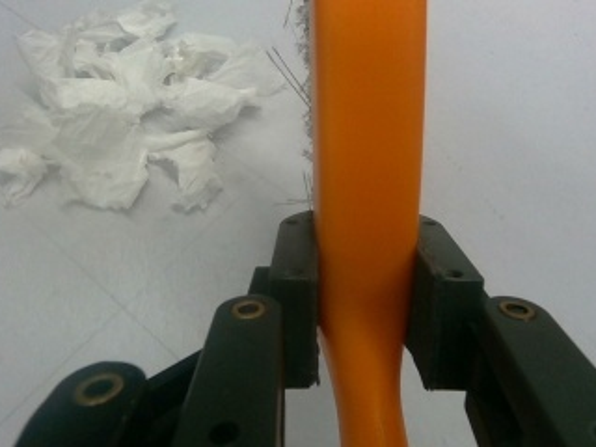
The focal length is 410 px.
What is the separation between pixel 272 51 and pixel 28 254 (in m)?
0.182

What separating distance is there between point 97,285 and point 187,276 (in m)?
0.040

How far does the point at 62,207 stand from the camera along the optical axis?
0.695 feet

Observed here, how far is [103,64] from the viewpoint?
268 mm

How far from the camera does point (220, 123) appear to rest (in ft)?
0.779

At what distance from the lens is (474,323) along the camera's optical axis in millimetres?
74

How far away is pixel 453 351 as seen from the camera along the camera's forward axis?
0.076m

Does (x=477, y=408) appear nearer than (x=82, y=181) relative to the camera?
Yes

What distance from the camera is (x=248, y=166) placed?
221 millimetres

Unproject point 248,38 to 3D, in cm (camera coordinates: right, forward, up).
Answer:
(-3.3, 27.4, 12.5)

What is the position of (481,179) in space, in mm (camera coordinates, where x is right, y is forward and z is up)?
(98, 210, 23)

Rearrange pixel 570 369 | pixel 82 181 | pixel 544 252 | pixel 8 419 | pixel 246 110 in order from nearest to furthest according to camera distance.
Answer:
pixel 570 369
pixel 8 419
pixel 544 252
pixel 82 181
pixel 246 110

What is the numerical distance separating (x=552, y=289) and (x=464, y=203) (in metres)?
0.057

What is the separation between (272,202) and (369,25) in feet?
0.455

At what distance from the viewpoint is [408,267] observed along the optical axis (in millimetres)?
87

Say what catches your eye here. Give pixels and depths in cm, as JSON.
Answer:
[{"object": "orange brush handle", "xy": [369, 140], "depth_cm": 8.0}, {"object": "paper scraps", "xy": [121, 112], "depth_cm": 24.4}]

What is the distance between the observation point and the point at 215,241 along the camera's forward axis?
0.199m

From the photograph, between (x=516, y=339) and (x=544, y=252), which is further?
(x=544, y=252)
